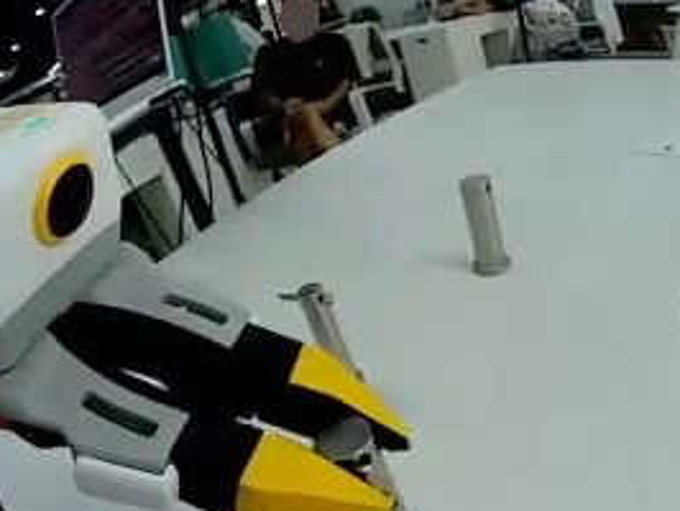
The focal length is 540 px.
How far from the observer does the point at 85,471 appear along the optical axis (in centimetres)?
13.2

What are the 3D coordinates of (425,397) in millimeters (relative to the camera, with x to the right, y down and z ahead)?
(42, 71, 262)

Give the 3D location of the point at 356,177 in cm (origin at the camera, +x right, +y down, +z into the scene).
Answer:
(1.8, -9.2, 63.5)

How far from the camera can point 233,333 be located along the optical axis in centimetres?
18.3

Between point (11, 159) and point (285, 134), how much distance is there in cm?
230.5

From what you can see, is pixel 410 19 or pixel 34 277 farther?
pixel 410 19

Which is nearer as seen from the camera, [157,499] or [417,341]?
[157,499]

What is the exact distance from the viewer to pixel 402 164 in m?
0.63

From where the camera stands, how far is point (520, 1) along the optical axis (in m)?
3.50

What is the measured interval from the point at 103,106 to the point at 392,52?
308.9 cm

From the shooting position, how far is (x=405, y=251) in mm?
419

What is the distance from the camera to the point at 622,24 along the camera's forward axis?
14.457 ft

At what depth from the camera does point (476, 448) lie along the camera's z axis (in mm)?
220

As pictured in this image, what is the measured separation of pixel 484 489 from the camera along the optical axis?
199 millimetres

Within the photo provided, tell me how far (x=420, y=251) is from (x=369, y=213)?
0.380 ft

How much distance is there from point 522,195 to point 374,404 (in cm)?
32.4

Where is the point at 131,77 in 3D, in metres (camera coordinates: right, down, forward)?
(-0.305, -0.266, 0.723)

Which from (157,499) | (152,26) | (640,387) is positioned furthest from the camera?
(152,26)

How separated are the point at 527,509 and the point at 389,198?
1.274ft

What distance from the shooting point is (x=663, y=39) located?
13.619ft

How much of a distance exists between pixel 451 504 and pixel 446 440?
0.121 feet

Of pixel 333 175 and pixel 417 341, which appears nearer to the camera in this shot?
pixel 417 341

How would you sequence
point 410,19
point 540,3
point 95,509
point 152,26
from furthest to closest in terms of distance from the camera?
point 410,19, point 540,3, point 152,26, point 95,509
